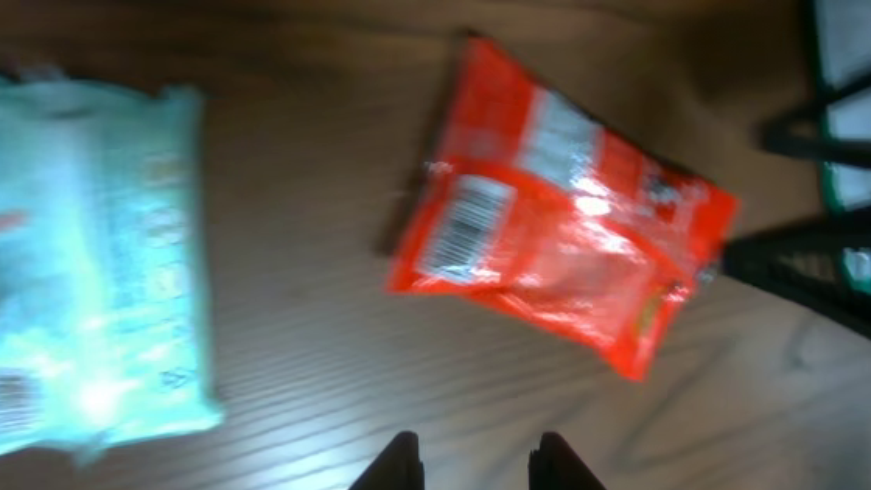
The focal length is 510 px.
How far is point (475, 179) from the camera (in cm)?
21.1
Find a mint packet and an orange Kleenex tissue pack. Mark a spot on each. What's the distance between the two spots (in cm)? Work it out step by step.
Mint packet: pixel (89, 343), depth ≈ 16.5 cm
Orange Kleenex tissue pack: pixel (566, 232), depth ≈ 22.3 cm
Offset in the image plane ≈ 17.3 cm
Depth offset = 22.3 - 16.5 = 5.8 cm
Total distance = √(offset in the image plane² + depth offset²) = √(17.3² + 5.8²) = 18.2 cm
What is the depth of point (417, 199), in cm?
22.5
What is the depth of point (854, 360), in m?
0.357
